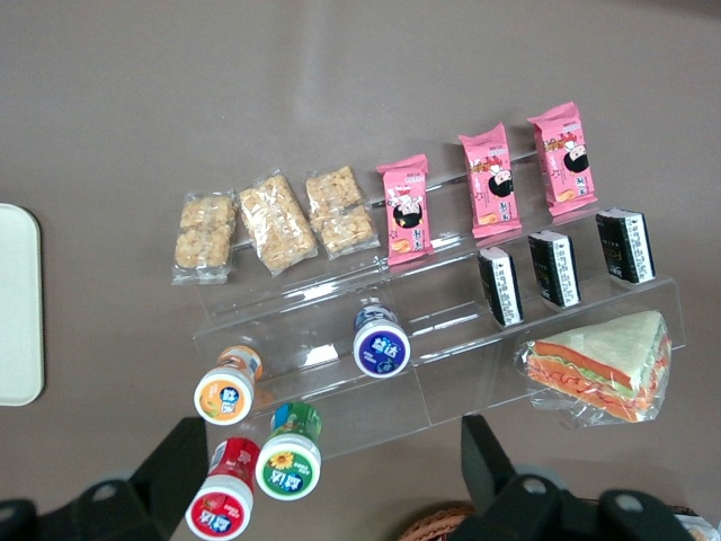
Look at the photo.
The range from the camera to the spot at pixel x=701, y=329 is 0.621 m.
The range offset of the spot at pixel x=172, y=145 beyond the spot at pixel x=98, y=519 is 0.450 m.
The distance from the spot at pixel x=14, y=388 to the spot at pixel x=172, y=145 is 0.390 m.
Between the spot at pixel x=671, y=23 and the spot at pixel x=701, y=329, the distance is 0.417 m.
